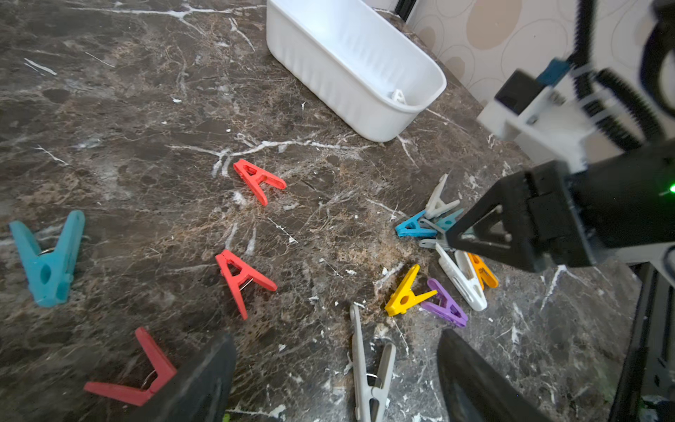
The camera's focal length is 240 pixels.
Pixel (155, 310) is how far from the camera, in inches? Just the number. 6.1
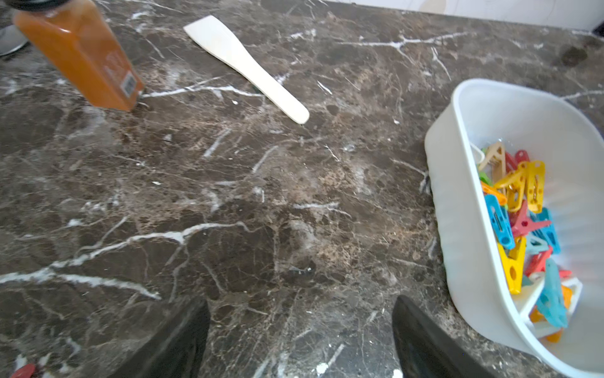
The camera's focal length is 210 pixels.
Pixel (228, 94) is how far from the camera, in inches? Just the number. 10.2
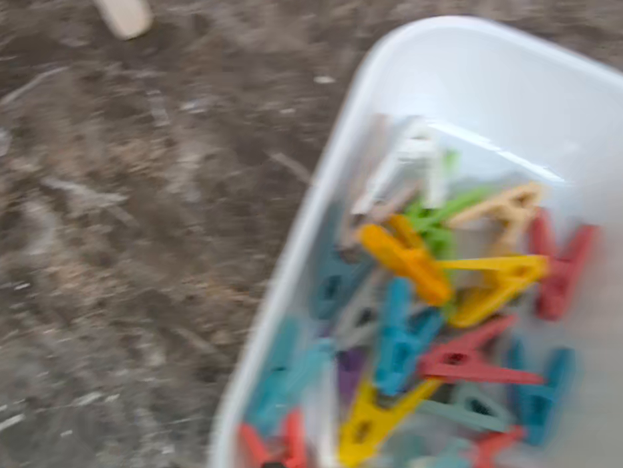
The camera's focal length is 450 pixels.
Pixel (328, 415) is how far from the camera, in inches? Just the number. 8.5
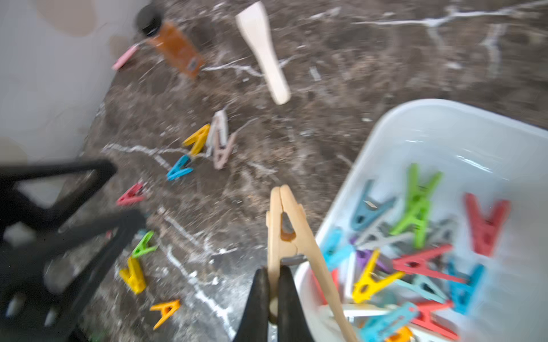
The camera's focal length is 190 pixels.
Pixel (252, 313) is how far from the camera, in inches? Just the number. 2.6
